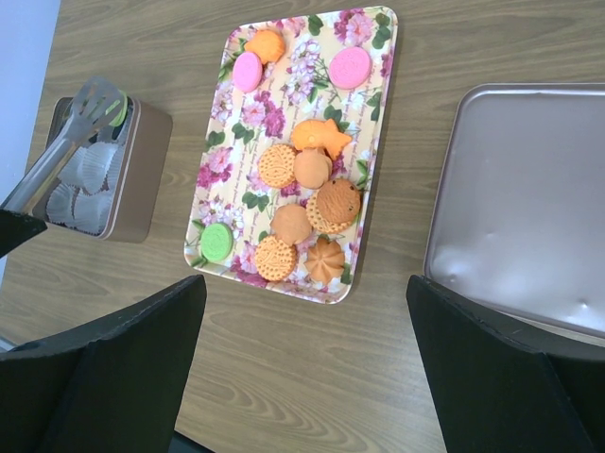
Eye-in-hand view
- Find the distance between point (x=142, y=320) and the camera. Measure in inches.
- 3.7 inches.
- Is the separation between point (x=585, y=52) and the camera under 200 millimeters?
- No
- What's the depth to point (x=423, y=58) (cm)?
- It's about 34.1 centimeters away.
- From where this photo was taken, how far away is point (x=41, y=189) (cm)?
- Roughly 37.1 centimeters.
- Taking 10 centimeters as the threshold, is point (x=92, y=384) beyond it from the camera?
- No
